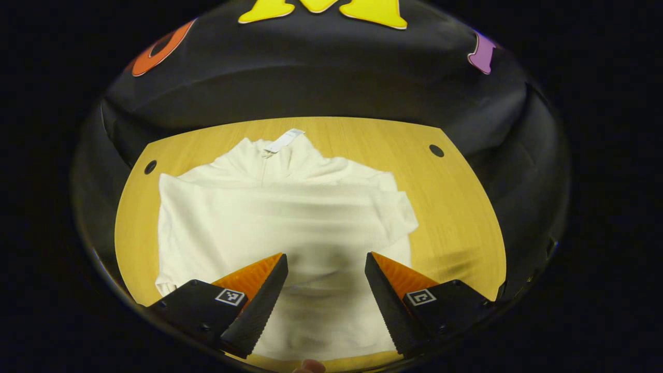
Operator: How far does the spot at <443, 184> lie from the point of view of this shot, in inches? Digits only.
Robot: 12.4
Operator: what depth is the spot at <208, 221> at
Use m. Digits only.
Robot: 0.232
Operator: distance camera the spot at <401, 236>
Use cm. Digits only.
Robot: 23.6
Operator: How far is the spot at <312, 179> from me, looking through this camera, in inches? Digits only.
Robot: 11.5
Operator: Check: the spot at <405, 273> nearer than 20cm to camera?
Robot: yes
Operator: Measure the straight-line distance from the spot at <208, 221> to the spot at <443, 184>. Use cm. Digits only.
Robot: 48.8
